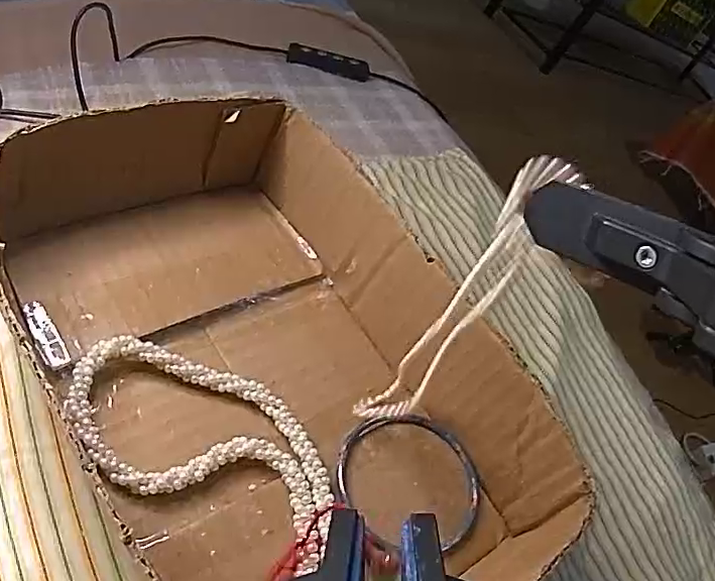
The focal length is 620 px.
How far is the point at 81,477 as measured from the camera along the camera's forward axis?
0.220 m

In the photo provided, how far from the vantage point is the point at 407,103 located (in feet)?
1.670

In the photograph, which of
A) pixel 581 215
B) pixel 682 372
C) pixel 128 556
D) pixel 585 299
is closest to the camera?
pixel 581 215

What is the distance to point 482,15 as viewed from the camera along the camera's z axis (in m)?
1.854

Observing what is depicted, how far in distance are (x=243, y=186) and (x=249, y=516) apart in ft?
0.638

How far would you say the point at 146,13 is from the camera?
463mm

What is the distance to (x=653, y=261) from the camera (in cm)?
12.5

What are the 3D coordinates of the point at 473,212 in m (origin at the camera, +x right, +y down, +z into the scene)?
(0.080, -0.056, 0.428)

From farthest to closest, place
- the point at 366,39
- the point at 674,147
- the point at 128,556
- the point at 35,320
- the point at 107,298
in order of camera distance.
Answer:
the point at 674,147 → the point at 366,39 → the point at 107,298 → the point at 35,320 → the point at 128,556

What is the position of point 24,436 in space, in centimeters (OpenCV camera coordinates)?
(-13.5, 5.5, 22.1)

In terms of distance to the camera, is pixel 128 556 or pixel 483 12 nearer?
pixel 128 556

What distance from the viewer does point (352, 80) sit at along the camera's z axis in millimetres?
504

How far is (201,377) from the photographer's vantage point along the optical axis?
26.1 centimetres

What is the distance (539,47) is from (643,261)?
6.474 feet

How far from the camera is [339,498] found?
25.2cm

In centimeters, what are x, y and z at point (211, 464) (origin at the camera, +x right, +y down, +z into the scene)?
(-5.9, 6.9, 23.8)

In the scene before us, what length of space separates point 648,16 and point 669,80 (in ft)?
2.549

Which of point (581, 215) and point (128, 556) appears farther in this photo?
point (128, 556)

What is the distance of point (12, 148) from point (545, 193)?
215 mm

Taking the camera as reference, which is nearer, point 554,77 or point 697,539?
point 697,539

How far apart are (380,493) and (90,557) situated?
0.127 meters

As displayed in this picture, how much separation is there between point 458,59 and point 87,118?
142.2cm

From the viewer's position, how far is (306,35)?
21.03 inches
